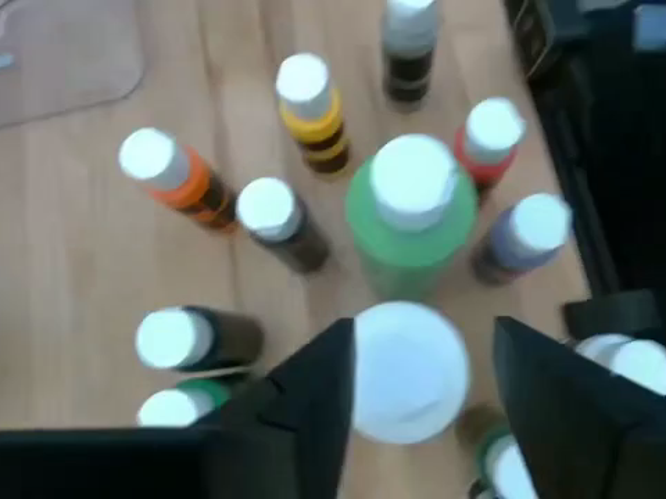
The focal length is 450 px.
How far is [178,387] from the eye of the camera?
0.724 ft

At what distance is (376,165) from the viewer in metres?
0.148

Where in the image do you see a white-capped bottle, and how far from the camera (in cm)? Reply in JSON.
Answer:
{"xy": [408, 374], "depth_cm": 13.9}

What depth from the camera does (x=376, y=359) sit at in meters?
0.146

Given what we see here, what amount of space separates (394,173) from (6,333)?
1.024 ft

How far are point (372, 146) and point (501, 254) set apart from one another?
14.0cm

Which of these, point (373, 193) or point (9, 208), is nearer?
point (373, 193)

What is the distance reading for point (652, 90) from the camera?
44.3cm

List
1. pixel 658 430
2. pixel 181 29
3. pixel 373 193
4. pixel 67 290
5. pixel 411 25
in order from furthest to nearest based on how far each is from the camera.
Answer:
pixel 181 29 > pixel 67 290 > pixel 411 25 > pixel 373 193 > pixel 658 430

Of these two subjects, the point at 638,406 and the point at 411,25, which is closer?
the point at 638,406

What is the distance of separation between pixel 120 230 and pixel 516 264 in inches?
10.60

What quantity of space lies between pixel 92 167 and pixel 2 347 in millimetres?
137

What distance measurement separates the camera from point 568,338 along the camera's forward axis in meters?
0.282

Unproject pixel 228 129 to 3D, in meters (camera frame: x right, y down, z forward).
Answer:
(-0.076, -0.089, 0.343)

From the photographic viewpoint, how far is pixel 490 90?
0.328 meters

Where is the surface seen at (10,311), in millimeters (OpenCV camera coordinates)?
(-220, 43, 330)

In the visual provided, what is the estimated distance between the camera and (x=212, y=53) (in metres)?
0.360

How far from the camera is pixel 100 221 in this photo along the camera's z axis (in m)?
0.338
